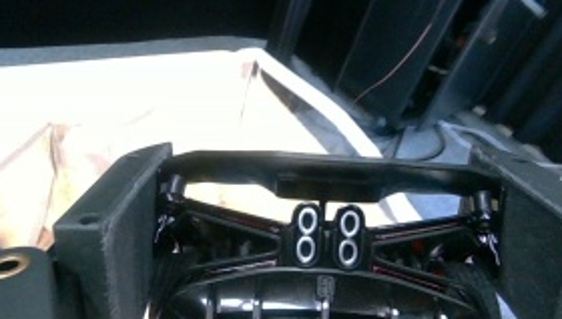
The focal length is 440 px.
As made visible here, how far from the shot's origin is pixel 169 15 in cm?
156.3

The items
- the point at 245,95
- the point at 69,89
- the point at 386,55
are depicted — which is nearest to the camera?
the point at 245,95

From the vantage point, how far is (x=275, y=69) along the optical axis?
355 millimetres

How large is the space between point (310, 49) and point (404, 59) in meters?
0.405

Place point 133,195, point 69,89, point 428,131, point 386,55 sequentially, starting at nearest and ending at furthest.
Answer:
1. point 133,195
2. point 69,89
3. point 386,55
4. point 428,131

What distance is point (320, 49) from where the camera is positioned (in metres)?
1.735

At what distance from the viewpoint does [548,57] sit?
179.0cm

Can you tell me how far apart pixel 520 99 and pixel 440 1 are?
2.737 feet

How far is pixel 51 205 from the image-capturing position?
0.319 meters

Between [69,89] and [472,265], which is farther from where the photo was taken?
[69,89]

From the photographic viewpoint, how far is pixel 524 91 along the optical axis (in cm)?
191.3

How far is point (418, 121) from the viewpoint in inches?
71.05

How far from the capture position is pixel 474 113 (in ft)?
6.982

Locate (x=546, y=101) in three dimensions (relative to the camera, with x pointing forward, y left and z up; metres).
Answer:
(1.871, -1.138, 0.250)

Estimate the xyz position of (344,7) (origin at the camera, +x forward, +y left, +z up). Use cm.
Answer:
(158.4, -23.0, 55.6)

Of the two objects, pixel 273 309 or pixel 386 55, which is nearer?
pixel 273 309

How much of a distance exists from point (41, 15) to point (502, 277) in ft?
4.984

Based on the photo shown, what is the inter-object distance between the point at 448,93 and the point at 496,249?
1811 millimetres

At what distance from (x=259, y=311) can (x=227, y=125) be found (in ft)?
1.096

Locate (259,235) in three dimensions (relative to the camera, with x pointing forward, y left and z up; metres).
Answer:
(0.088, 0.004, -0.015)

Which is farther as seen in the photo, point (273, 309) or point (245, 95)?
point (245, 95)

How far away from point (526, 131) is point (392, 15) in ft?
3.138

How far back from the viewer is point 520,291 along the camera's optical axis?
8.4cm
